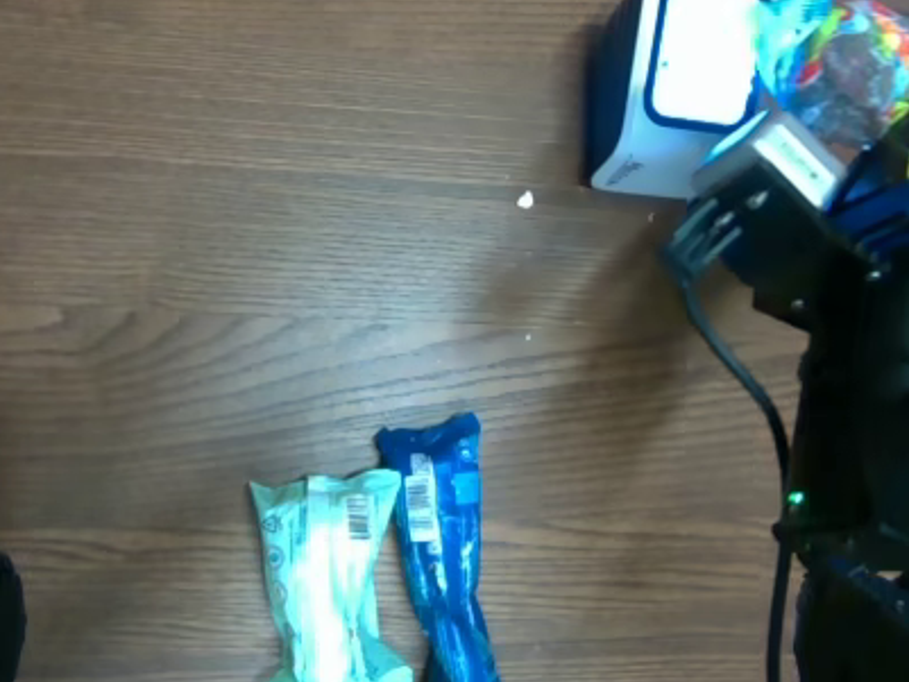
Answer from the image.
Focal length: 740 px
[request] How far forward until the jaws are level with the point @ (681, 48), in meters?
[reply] 0.388 metres.
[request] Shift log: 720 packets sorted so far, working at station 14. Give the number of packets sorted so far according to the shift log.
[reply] 720 packets
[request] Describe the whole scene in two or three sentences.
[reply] A mint green packet and a dark blue packet lie side by side on a brown wood-grain surface. At the upper right are a white and navy box and a clear bag with colorful contents, partly hidden by black equipment with a cable. A few tiny pale bits are scattered on the surface.
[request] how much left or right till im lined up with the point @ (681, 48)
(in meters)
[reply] Right: 0.163 metres.
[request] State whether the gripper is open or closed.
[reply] Can't tell from this view.
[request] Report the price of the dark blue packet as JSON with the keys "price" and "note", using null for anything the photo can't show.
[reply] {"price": null, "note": "The price can't be told from this photo."}
